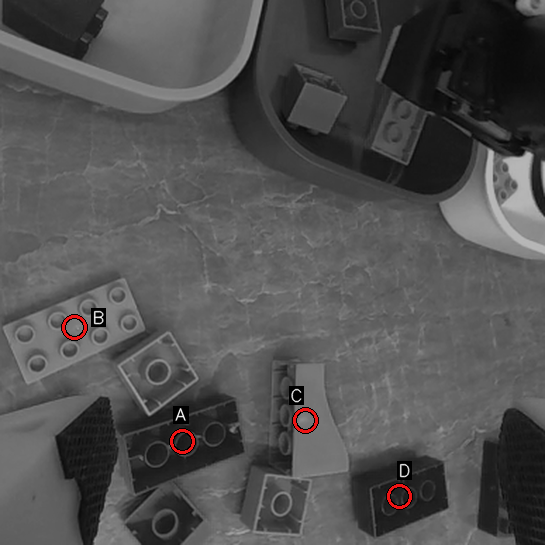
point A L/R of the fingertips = left
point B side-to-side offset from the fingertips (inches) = left by 5
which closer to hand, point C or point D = point C
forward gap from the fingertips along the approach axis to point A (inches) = 6
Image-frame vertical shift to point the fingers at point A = down
